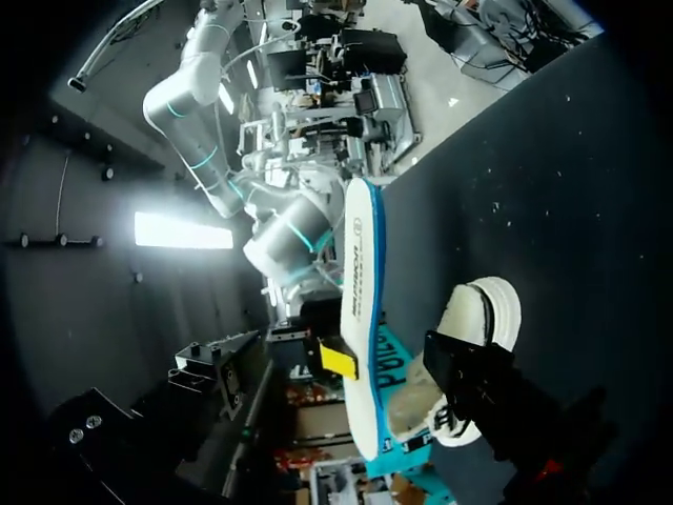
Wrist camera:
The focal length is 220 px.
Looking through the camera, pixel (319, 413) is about three hundred thirty-seven centimetres away.
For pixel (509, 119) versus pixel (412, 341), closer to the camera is pixel (509, 119).
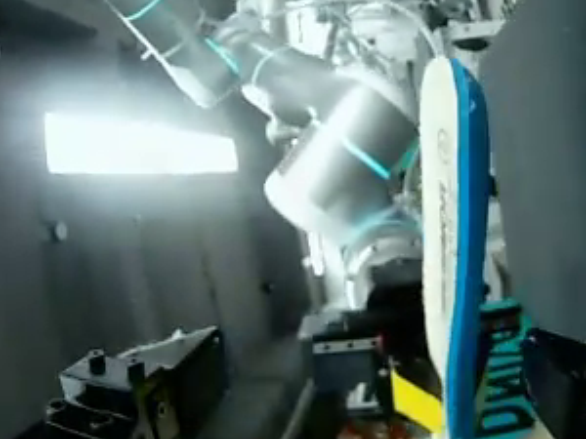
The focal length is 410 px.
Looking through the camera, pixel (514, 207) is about fifty-three centimetres away.
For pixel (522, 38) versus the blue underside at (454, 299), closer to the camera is the blue underside at (454, 299).
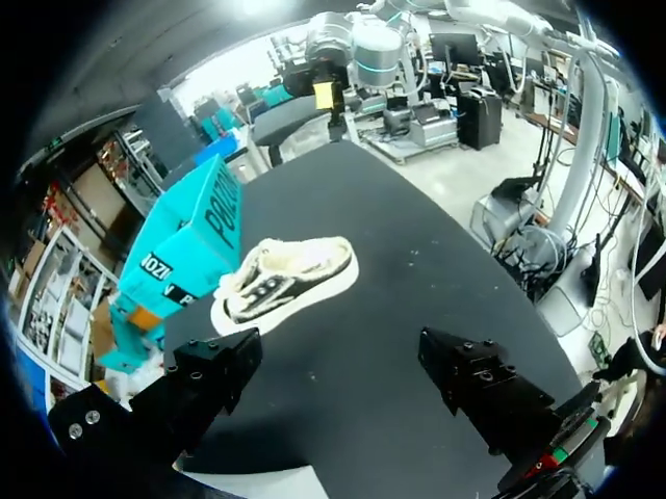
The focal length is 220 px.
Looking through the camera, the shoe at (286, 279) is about twenty-seven centimetres away.
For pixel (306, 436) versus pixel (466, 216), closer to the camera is pixel (306, 436).
